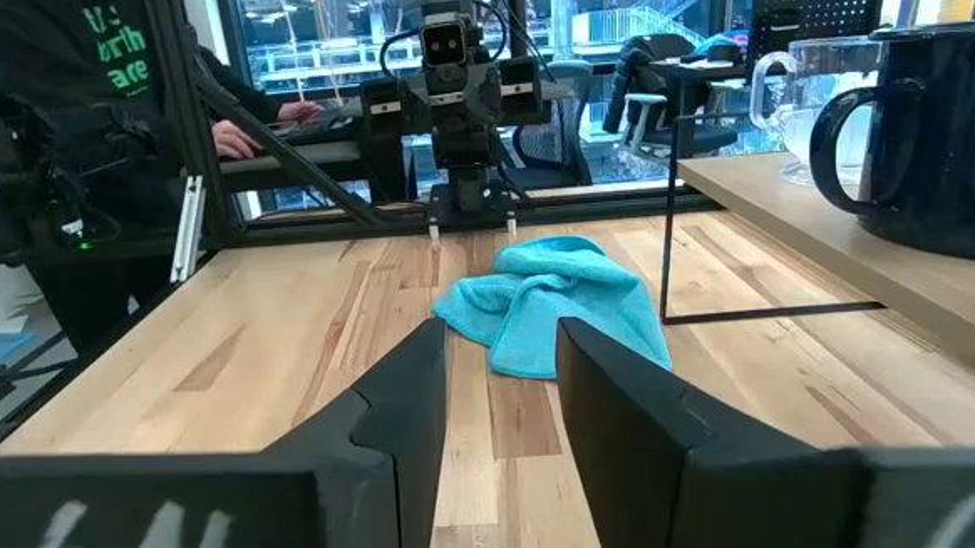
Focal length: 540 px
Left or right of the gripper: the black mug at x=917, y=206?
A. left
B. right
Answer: B.
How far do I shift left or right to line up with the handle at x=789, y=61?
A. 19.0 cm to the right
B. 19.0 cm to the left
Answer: A.
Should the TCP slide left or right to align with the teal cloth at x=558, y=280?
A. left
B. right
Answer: B.
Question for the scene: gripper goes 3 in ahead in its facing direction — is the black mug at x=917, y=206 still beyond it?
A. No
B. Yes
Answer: B.
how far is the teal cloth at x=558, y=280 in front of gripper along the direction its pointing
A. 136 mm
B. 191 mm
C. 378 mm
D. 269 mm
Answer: C.
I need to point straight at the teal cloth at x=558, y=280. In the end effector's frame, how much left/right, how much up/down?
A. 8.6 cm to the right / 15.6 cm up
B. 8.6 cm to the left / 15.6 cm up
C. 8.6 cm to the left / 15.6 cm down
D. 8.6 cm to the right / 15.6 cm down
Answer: D.
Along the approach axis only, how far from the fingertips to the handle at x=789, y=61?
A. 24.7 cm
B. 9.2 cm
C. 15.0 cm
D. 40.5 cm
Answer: A.
